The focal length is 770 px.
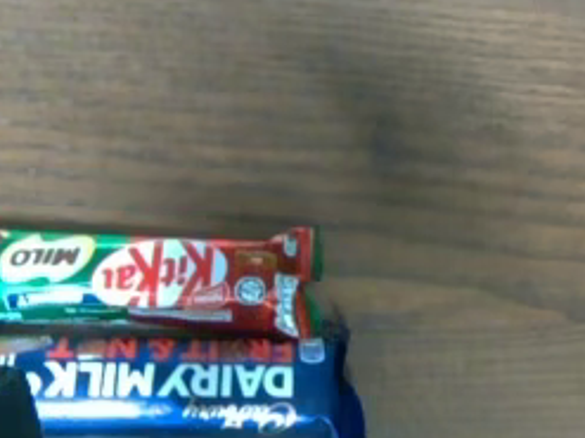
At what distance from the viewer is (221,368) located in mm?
245

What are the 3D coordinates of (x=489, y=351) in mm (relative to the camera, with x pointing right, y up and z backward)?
(70, -47, -271)

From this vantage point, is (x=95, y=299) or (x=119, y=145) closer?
(x=95, y=299)

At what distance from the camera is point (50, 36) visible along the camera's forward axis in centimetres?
29.7

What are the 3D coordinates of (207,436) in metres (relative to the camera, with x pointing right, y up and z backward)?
(-0.025, -0.066, -0.247)

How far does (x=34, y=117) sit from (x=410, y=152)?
0.139m

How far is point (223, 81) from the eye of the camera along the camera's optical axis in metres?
0.298

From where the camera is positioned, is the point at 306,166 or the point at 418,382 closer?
the point at 418,382

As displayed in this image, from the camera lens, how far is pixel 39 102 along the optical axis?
0.945 ft

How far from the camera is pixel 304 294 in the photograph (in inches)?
10.22

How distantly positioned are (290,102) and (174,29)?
0.179 feet

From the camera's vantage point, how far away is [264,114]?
0.294 meters

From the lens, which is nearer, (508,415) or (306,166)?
(508,415)

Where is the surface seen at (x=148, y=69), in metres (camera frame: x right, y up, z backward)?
(-0.054, 0.057, -0.296)

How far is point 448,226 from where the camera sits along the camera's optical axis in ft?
0.936

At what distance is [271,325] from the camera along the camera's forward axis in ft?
0.832

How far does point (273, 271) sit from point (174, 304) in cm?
3.3

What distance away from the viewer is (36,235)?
0.253m

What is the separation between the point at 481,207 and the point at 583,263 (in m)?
0.044

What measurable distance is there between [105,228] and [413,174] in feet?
0.369

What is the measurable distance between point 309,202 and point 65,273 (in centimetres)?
8.7
